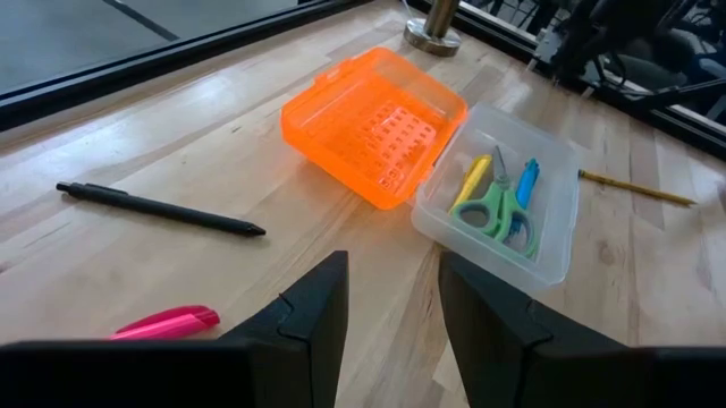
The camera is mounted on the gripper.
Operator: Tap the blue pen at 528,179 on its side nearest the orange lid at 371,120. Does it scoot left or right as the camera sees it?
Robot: Right
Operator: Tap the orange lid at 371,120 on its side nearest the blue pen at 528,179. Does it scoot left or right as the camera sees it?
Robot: Left
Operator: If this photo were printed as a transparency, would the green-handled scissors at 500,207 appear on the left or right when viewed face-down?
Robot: Left
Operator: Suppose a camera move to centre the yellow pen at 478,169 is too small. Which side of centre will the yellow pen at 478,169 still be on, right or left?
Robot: Right
